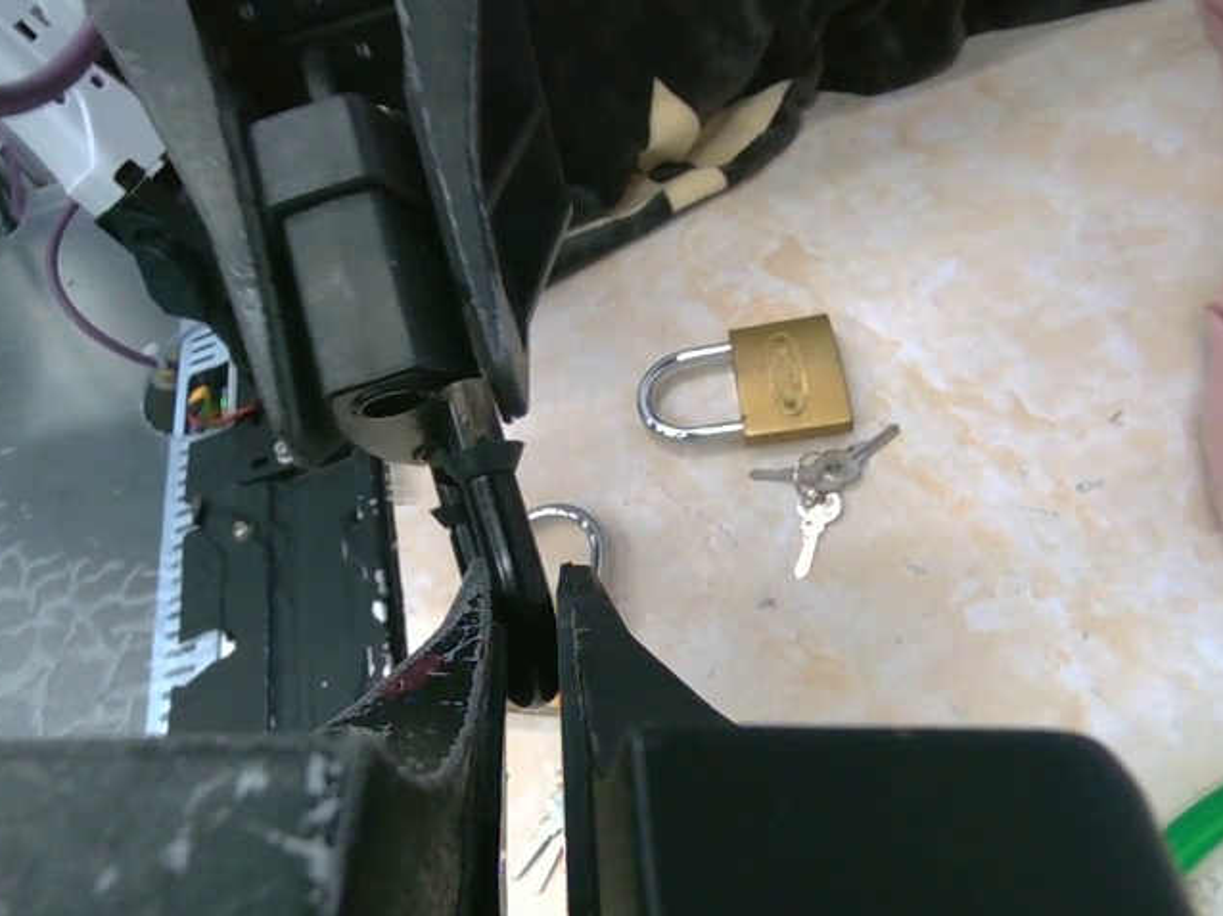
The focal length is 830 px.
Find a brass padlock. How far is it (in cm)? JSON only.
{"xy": [786, 353], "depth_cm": 40.6}
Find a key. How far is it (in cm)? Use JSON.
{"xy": [821, 512], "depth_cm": 37.3}
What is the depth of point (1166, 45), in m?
0.470
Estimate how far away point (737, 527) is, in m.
0.382
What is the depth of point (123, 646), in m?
0.427
